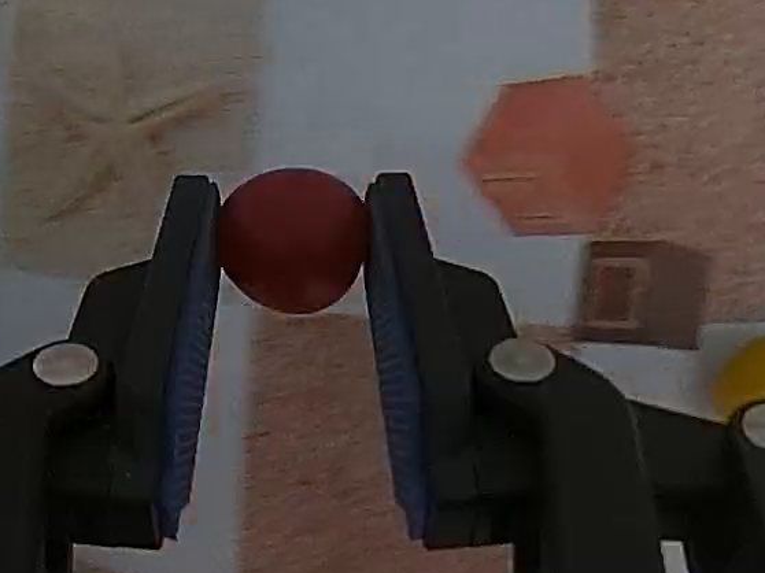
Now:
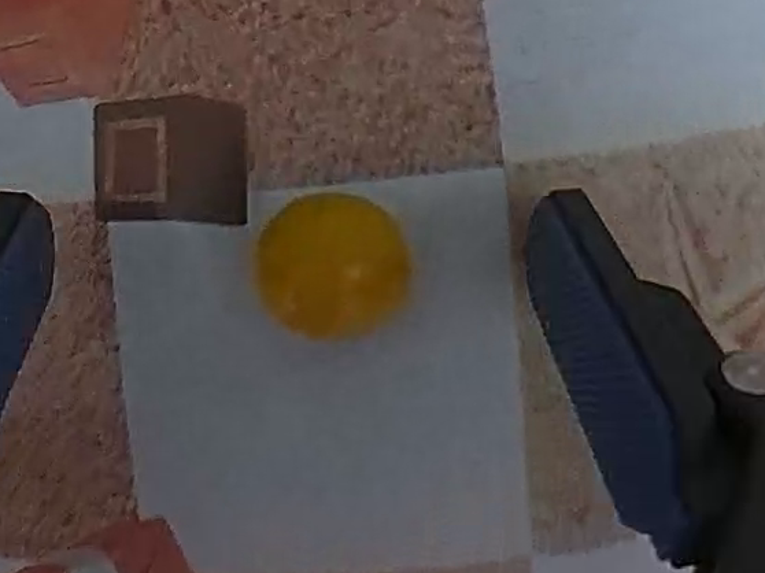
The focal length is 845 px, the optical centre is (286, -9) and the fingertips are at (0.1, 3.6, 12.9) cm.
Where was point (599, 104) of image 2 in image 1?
out of view
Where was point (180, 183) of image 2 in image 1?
[651, 314]
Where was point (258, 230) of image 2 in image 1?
[718, 359]
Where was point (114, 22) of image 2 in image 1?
[608, 171]
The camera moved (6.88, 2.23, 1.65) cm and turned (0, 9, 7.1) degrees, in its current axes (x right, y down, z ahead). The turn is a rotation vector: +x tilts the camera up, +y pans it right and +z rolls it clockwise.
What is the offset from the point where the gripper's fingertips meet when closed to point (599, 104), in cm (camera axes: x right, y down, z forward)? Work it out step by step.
In image 1: out of view, so can't triangulate
Estimated depth ≈ 12.5 cm
Right of the camera ≈ 4.9 cm
Down from the camera ≈ 1.8 cm
From the fingertips = (right, down, depth) - fingertips = (4.9, 1.8, 12.5) - (0.1, 3.6, 12.9) = (4.8, -1.8, -0.4) cm
If I closed now, would that point be between the fingertips? no
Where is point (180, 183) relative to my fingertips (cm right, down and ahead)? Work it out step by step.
In image 1: (651, 314)
Lens distortion: too large to triangulate
Estimated depth ≈ 13.2 cm
Right of the camera = (x - centre x) × depth / focal length = (180 - 286) × 13.2 / 845 = -1.7 cm
Down from the camera = (y - centre y) × depth / focal length = (183 - (-9)) × 13.2 / 845 = 3.0 cm
From the fingertips = (right, down, depth) - fingertips = (-1.7, 3.0, 13.2) - (0.1, 3.6, 12.9) = (-1.8, -0.6, 0.3) cm
If I closed now, would that point be between the fingertips? yes
